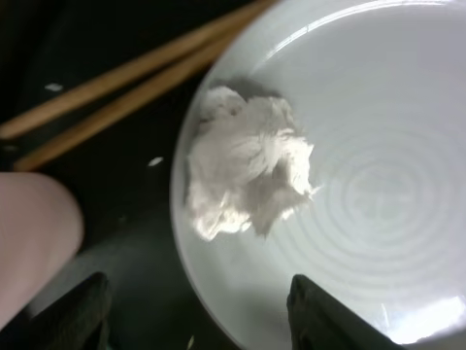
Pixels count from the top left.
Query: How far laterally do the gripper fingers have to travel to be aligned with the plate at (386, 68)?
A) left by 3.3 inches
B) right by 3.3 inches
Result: B
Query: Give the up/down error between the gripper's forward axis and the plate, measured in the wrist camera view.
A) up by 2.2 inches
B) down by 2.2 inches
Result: A
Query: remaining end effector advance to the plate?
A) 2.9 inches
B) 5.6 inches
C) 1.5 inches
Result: A
